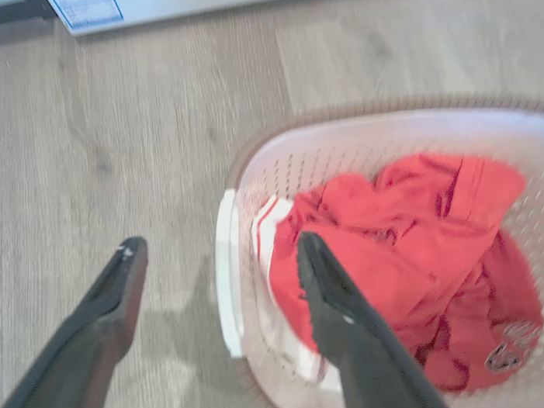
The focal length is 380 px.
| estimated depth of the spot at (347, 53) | 48 cm |
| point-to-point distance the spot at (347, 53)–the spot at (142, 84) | 26 cm |
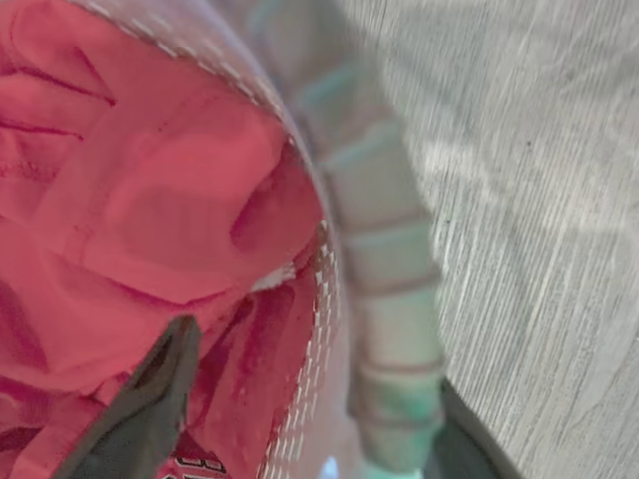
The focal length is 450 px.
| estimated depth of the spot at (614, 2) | 17 cm |
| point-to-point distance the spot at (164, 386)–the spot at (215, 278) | 4 cm |
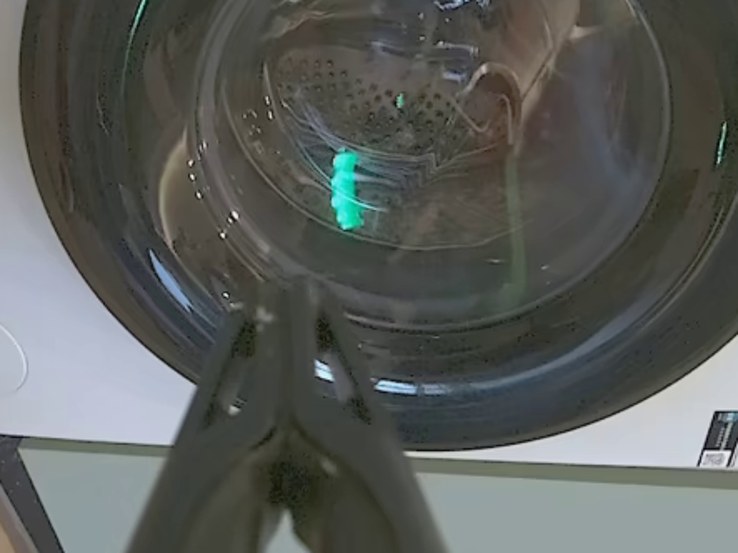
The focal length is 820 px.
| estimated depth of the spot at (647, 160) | 51 cm |
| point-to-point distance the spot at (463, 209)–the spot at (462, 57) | 11 cm |
